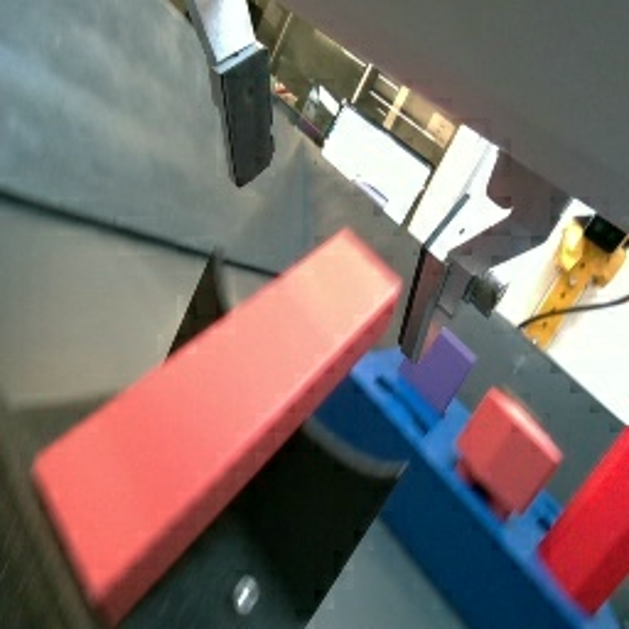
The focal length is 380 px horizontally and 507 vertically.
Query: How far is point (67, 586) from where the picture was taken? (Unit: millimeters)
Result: 96mm.
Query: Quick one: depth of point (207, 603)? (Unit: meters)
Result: 0.143m.
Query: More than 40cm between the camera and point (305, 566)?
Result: No.
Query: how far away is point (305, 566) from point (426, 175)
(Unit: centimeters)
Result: 257.3cm.
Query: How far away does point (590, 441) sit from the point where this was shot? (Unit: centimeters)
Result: 48.0cm.
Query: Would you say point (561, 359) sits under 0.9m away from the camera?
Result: Yes.
